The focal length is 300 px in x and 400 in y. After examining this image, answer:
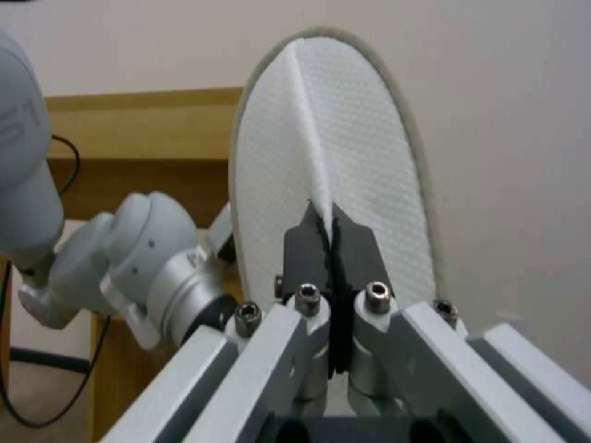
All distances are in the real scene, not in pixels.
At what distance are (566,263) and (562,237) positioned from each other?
7.0cm

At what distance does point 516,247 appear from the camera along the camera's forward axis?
1.061 m

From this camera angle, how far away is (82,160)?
60.7 centimetres

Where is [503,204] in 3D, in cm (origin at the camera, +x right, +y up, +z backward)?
(74.4, 4.5, -107.1)

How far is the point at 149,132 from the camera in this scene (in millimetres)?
571

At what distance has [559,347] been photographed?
1036mm

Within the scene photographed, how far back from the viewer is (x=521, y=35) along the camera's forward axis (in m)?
1.066

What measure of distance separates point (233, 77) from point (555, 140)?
117.0cm

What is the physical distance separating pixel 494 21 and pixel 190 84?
3.756 ft

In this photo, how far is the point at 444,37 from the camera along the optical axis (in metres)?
1.110

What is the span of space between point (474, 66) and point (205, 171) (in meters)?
1.038

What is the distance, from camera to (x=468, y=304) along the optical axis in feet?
3.564

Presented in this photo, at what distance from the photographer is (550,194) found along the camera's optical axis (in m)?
1.044

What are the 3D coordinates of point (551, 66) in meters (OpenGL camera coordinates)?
(0.899, 0.410, -1.049)

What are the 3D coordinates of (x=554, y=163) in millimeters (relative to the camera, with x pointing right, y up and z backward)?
(904, 151, -1043)

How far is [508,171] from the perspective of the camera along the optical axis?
3.509 ft

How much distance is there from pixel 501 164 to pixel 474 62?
0.297m

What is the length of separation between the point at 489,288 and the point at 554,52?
26.08 inches
